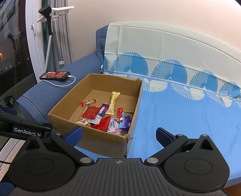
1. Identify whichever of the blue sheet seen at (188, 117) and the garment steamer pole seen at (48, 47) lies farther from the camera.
garment steamer pole
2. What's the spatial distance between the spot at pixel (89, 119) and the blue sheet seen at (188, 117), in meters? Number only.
0.461
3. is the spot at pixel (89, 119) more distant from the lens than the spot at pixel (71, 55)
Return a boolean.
False
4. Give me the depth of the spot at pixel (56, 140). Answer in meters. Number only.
0.076
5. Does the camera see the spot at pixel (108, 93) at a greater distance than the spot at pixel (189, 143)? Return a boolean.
True
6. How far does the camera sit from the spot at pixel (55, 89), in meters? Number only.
0.420
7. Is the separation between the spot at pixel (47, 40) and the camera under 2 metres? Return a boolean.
True
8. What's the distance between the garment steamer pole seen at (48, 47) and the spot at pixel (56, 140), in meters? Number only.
0.900
